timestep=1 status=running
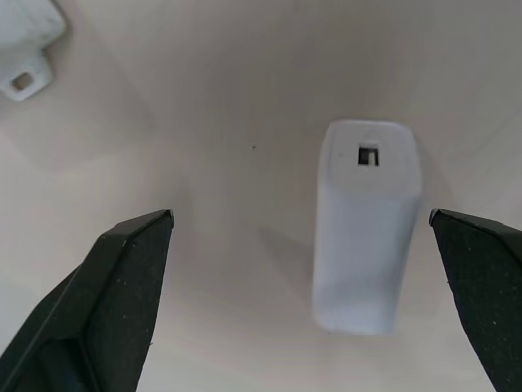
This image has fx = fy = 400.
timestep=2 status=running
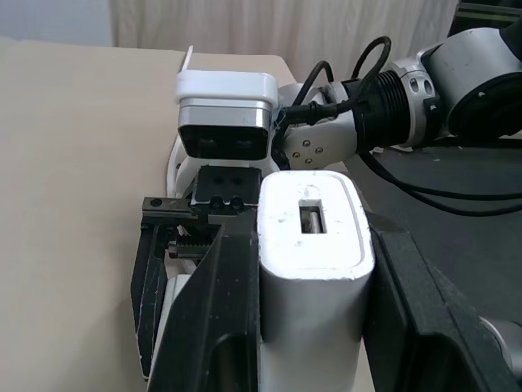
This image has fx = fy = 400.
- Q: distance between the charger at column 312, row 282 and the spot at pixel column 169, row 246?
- 16.2cm
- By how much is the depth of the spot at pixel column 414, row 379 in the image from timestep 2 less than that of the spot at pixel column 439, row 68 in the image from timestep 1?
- 3.2cm
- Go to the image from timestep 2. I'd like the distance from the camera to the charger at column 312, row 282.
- 7.0cm
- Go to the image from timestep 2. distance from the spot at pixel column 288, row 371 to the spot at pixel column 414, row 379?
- 3.0cm
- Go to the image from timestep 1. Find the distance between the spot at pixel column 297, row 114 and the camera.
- 11.2cm
